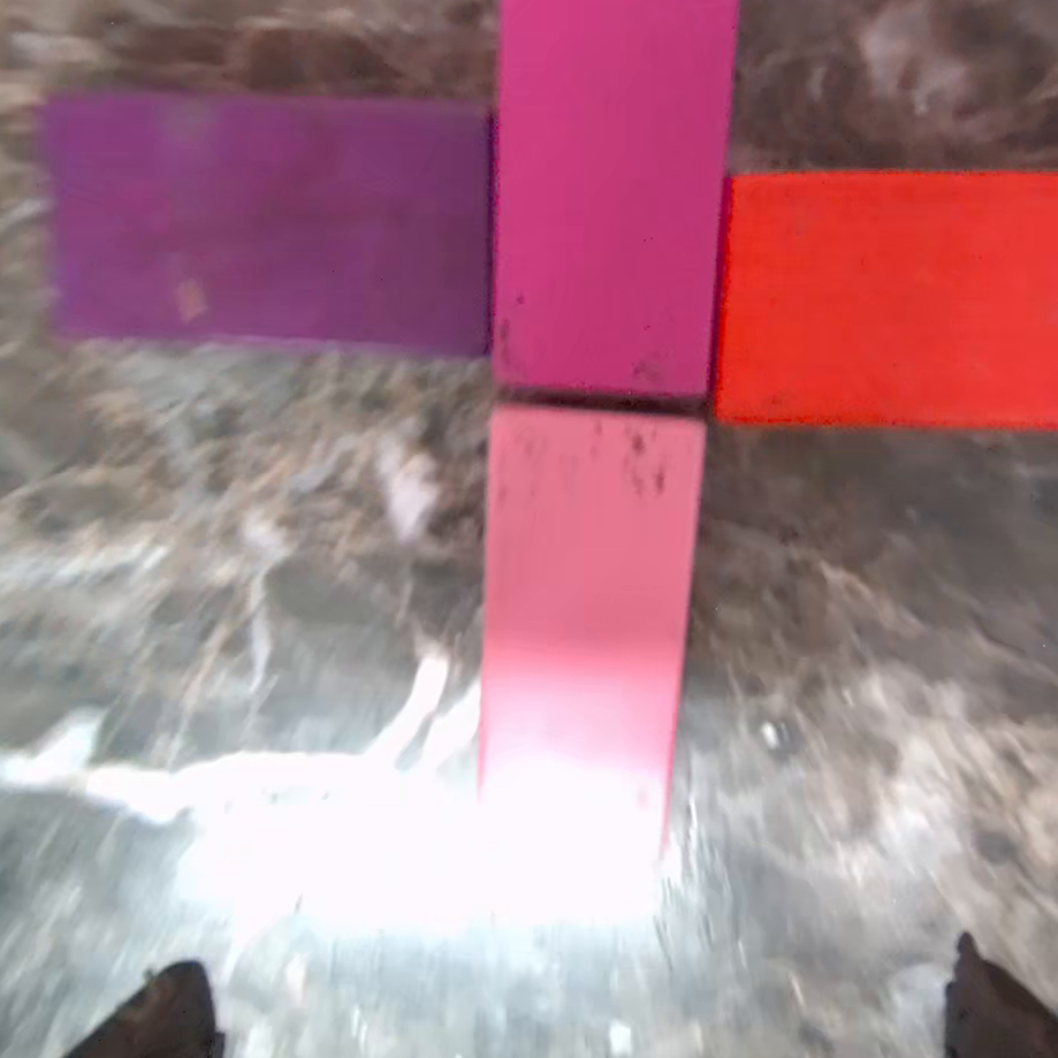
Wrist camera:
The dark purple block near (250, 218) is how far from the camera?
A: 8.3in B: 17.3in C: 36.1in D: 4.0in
D
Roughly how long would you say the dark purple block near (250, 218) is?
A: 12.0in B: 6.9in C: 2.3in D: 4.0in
C
